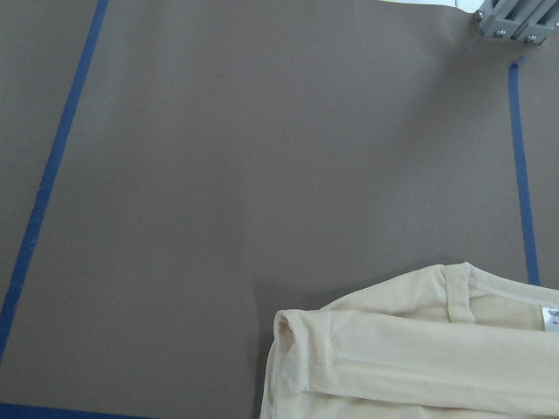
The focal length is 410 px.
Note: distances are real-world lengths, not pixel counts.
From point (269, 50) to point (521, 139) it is 9.8 inches.
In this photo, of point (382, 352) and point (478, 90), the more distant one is point (478, 90).
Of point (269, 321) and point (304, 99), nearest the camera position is point (269, 321).
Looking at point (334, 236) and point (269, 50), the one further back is point (269, 50).
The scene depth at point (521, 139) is 14.7 inches.
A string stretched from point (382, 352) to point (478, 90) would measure 10.3 inches.
